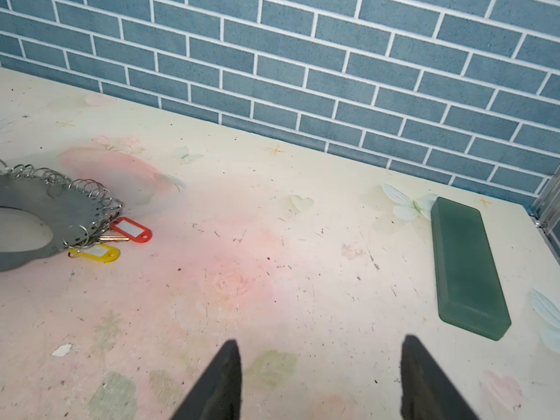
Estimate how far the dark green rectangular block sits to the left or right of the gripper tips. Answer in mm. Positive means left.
-188

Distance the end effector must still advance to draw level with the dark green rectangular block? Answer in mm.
235

